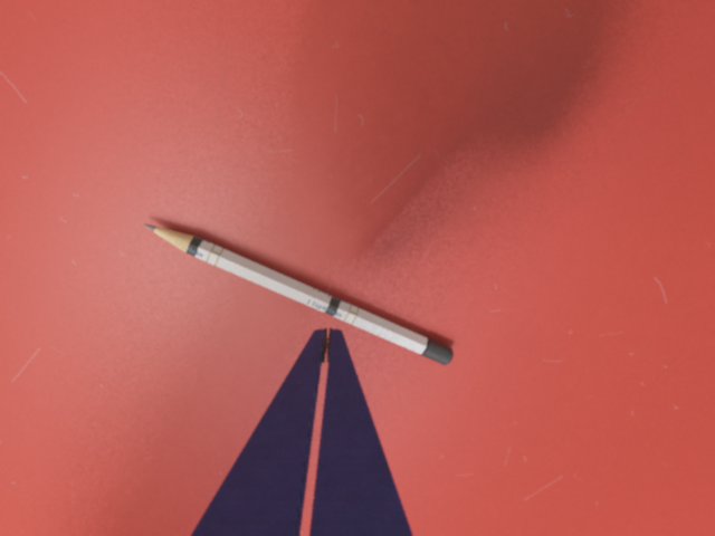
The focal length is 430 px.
Give the depth of the pencil located at (306, 295) relative to the camera. In centimeters, please.
Answer:
roughly 17.3 cm
camera to point (598, 347) distance pls
In centimeters, please.
Answer:
roughly 19.3 cm
Distance from camera to point (617, 395): does it exceed 51 cm?
Answer:
no
What depth would a depth sensor at the camera report for point (584, 283)? In centimeters, please.
Answer:
roughly 18.0 cm
So how far away from us is point (607, 270) in this picture? In centimeters, please.
Answer:
roughly 17.8 cm
